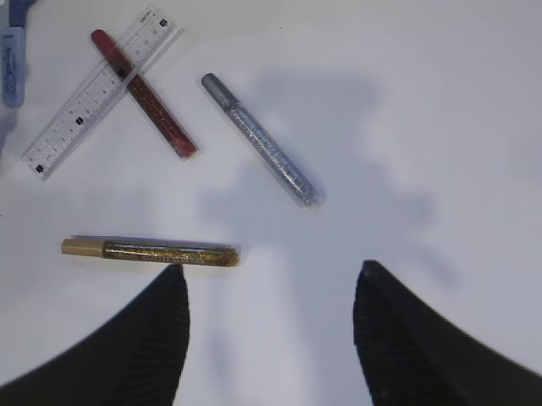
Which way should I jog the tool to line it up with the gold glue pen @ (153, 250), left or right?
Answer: left
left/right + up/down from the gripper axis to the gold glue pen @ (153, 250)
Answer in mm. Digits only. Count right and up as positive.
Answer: (-80, -93)
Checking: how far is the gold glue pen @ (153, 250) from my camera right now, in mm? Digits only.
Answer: 300
